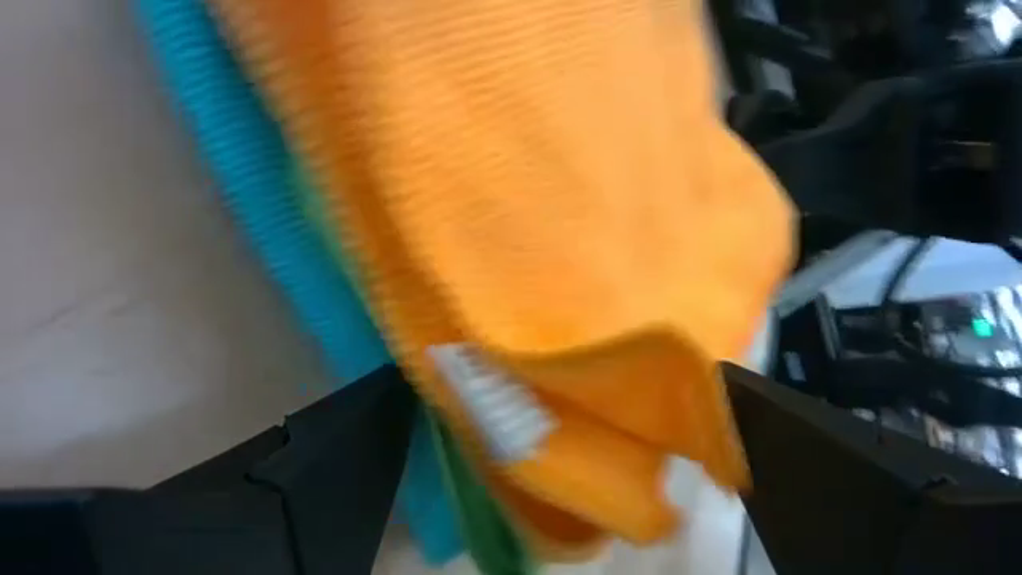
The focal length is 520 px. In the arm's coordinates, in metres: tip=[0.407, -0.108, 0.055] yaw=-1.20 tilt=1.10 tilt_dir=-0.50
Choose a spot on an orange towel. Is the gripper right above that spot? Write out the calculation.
Orange towel: at (566, 216)
Where the gripper would land: (409, 391)
Gap right in the image: about -0.001 m
Gap up in the image: about 0.036 m
Image right, in the arm's axes = (cos(yaw), sin(yaw)) = (cos(-1.20), sin(-1.20)) = (0.362, -0.932)
Image up, in the arm's axes = (-sin(yaw), cos(yaw)) = (0.932, 0.362)
Move = gap right * image right + gap up * image up = -0.001 * (0.362, -0.932) + 0.036 * (0.932, 0.362) = (0.033, 0.014) m
New position = tip + move = (0.407, -0.108) + (0.033, 0.014) = (0.440, -0.094) m
Length of the move = sqrt(0.033^2 + 0.014^2) = 0.036 m
Lined up (within 0.02 m)? 0.036 >= 0.02, so no
